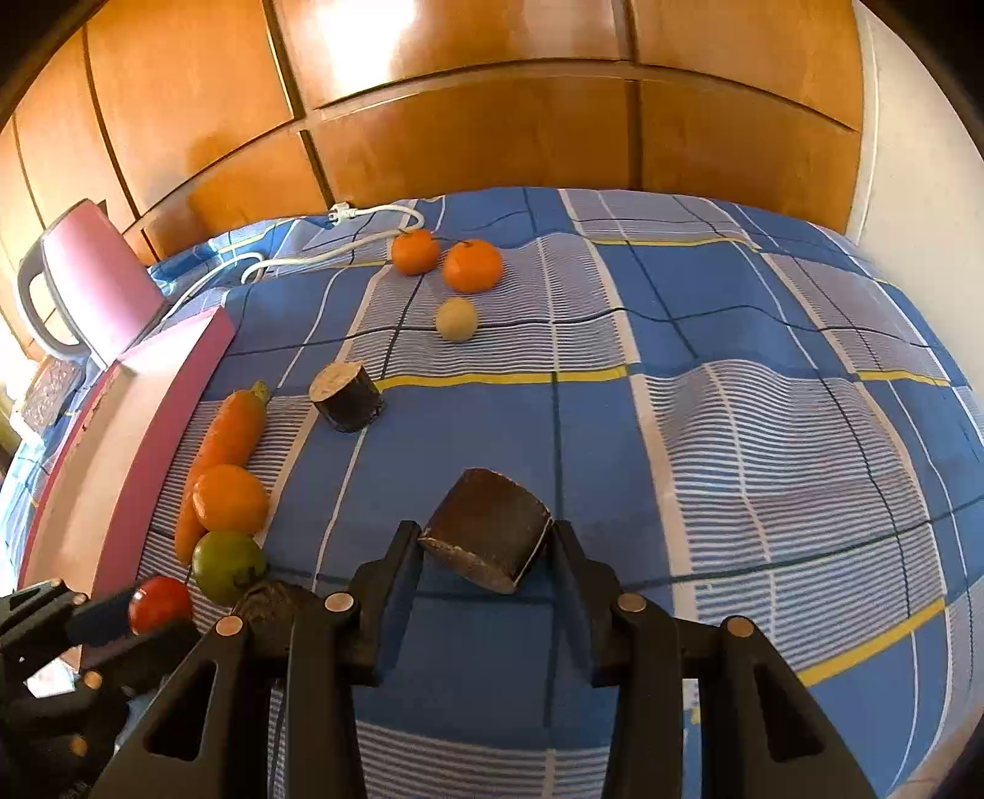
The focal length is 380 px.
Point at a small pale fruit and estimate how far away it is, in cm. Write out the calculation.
Pixel: (456, 320)
Edge pixels: (435, 319), (478, 319)
Size in pixels = 478 − 435 = 43 px
Actual size ≈ 2.5 cm
Distance = focal length × actual size ÷ size in pixels = 380 × 2.5 ÷ 43 = 22.1 cm
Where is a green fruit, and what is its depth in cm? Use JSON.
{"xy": [227, 562], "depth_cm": 11.4}
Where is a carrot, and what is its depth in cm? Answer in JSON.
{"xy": [234, 434], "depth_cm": 16.6}
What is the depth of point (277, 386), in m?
0.22
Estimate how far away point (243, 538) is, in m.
0.12
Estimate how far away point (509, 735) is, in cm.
8.6
